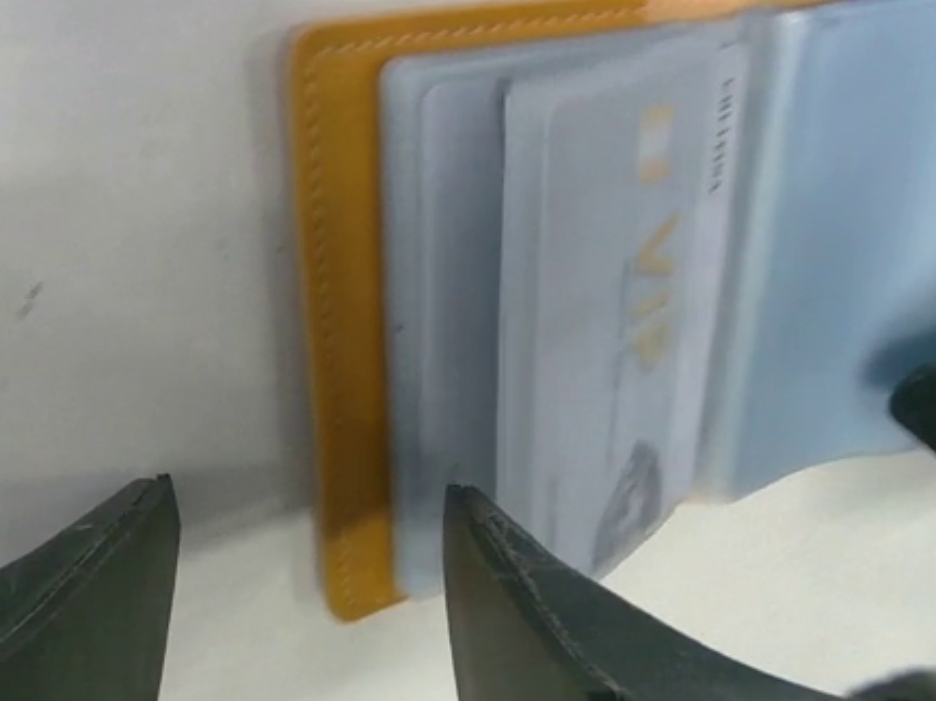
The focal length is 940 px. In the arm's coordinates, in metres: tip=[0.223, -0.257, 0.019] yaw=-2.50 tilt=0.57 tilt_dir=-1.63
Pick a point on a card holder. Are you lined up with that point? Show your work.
Card holder: at (478, 130)
Spot straight below the gripper: (290, 468)
Offset right in the picture: about 0.026 m
Offset up in the picture: about 0.055 m
Picture right, in the arm's axes = (cos(yaw), sin(yaw)) = (cos(-2.50), sin(-2.50)) = (-0.801, -0.598)
Picture up, in the arm's axes = (-sin(yaw), cos(yaw)) = (0.598, -0.801)
Move = offset right * picture right + offset up * picture up = 0.026 * (-0.801, -0.598) + 0.055 * (0.598, -0.801) = (0.012, -0.060) m
Target = tip + move = (0.223, -0.257) + (0.012, -0.060) = (0.235, -0.317) m
Length of the move = sqrt(0.012^2 + (-0.060)^2) = 0.061 m
Lined up (within 0.02 m)? 0.061 >= 0.02, so no
